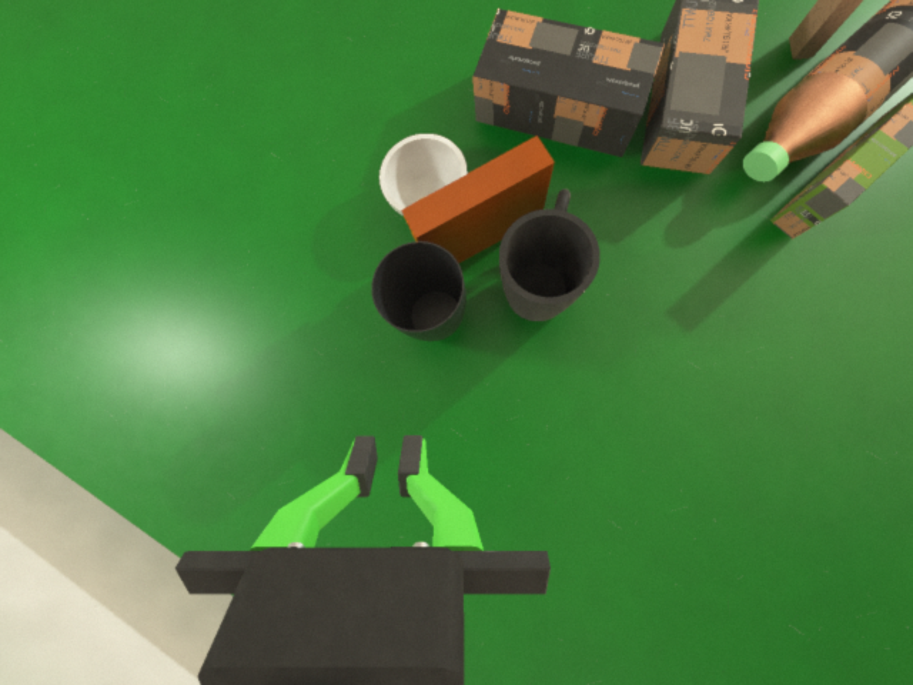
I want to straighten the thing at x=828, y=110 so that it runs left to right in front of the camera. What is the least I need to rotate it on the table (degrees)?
about 42 deg
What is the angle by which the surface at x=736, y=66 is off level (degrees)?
about 0 deg
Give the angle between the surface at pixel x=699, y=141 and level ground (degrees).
about 90 deg
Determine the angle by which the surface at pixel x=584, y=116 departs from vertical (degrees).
about 0 deg
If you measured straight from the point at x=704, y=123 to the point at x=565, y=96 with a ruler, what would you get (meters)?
about 0.116 m
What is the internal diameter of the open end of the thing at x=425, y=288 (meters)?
about 0.066 m
